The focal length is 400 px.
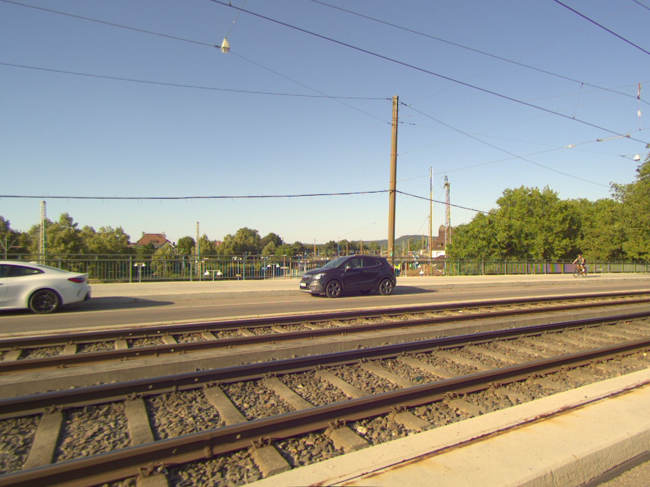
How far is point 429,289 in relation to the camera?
60.2 ft

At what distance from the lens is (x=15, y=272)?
10877 millimetres

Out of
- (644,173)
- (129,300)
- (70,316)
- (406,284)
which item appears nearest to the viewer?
(70,316)

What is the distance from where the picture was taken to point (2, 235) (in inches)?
2961

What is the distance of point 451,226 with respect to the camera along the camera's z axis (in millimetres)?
40707

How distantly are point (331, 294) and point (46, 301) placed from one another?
900 centimetres

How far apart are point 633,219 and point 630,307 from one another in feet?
161

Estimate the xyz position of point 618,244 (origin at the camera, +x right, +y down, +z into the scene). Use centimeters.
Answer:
(3668, 12, 4886)

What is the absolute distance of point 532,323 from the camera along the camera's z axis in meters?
8.02

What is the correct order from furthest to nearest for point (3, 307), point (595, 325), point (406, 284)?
point (406, 284)
point (3, 307)
point (595, 325)

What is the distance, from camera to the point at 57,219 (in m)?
71.9

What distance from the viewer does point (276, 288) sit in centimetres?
1652

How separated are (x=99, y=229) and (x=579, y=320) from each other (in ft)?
291

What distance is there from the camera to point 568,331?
7.27 meters

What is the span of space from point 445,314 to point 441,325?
2.51 metres

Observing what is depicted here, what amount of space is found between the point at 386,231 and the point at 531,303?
14677 mm

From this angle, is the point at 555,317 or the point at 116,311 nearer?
the point at 555,317

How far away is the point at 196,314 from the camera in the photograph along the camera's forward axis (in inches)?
394

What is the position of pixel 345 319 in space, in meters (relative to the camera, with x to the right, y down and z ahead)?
(0.46, 1.56, 8.53)

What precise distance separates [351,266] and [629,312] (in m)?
9.30

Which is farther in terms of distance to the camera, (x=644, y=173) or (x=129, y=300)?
(x=644, y=173)

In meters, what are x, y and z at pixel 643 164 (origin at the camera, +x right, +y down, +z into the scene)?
(38.96, -9.21, 47.71)

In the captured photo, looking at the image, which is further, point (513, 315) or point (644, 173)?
point (644, 173)
